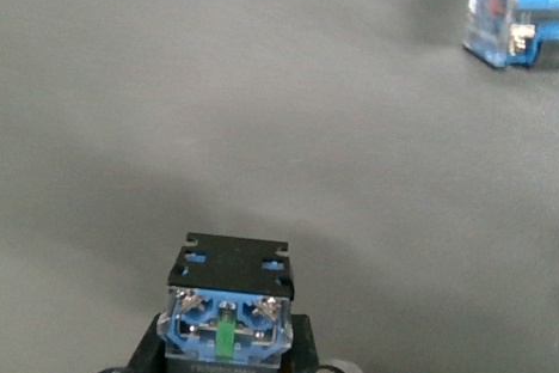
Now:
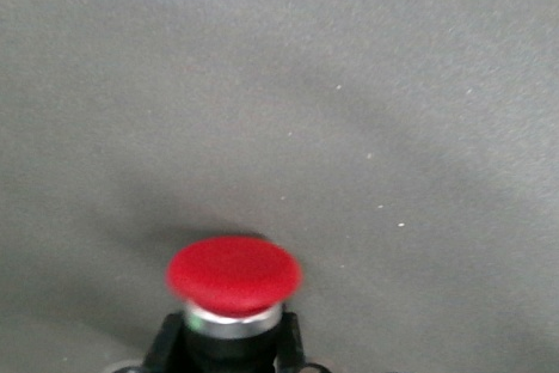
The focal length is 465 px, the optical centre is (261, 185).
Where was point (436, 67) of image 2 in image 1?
out of view
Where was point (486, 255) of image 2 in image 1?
out of view
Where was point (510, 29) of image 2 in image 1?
out of view
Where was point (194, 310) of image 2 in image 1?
moved
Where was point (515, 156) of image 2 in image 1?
out of view
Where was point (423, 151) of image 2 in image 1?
out of view
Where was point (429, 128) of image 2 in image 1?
out of view
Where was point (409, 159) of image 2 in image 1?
out of view
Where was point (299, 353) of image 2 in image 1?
on the gripper
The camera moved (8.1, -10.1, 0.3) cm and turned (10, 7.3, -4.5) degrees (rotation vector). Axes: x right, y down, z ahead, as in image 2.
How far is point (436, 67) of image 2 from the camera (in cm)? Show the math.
Same point in image 1: out of view, so can't triangulate
Estimated depth ≈ 13.6 cm
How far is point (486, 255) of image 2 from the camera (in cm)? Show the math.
Same point in image 1: out of view, so can't triangulate
Estimated depth ≈ 15.1 cm
